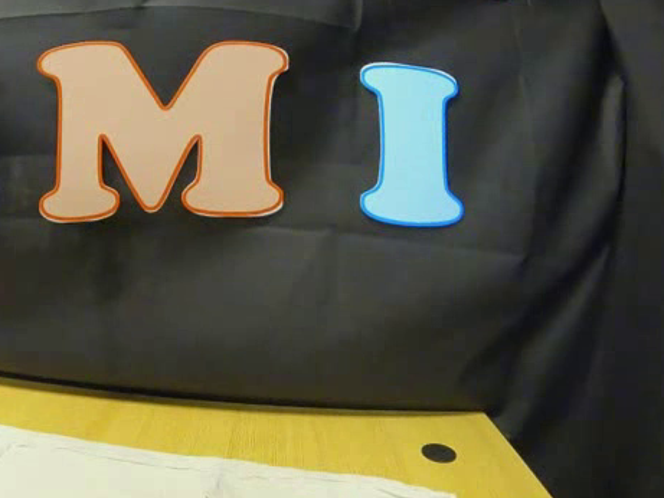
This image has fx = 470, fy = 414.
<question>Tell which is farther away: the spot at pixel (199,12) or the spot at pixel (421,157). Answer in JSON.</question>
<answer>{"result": "spot at pixel (421,157)"}</answer>
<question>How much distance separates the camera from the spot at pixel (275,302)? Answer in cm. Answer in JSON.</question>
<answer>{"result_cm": 62.2}</answer>
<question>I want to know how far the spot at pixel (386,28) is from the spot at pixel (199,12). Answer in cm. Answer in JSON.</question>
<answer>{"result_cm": 26.4}</answer>
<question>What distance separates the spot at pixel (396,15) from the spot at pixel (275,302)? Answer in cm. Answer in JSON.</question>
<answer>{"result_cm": 52.7}</answer>
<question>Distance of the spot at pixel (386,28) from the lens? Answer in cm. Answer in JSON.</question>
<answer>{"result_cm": 61.0}</answer>
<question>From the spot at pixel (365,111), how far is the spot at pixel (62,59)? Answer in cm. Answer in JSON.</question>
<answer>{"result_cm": 40.1}</answer>
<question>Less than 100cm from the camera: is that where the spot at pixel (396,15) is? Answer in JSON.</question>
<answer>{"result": true}</answer>
